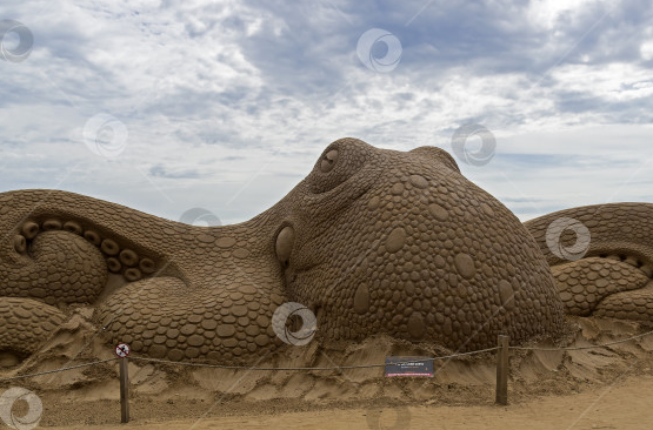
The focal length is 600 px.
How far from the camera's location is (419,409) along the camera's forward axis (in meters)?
5.34

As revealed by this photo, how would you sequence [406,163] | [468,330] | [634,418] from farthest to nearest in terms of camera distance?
[406,163] → [468,330] → [634,418]

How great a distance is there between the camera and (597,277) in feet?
27.3

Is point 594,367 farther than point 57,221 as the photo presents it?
No

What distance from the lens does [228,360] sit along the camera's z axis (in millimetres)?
6690

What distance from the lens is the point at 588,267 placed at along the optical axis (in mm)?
8481

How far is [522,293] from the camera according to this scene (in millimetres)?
6560

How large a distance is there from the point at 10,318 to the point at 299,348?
10.9 feet

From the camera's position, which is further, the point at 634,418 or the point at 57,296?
the point at 57,296

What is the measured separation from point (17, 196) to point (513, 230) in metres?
6.38

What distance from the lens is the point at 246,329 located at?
6.87 meters

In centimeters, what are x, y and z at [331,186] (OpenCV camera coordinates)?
(7, -35, 754)

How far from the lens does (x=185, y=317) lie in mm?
6944

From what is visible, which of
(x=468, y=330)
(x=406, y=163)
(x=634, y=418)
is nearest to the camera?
(x=634, y=418)

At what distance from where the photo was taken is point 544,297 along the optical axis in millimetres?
6809

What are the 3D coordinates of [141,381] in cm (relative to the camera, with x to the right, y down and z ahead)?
(-199, 180, 651)

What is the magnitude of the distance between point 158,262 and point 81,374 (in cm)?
201

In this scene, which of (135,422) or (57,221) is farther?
(57,221)

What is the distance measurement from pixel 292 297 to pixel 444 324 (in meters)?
2.01

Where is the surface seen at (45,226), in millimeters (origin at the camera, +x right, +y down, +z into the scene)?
(-3689, 161, 8149)

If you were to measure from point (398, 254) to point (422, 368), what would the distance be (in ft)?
4.01

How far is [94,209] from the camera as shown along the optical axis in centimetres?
838

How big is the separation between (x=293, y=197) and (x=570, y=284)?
406 centimetres
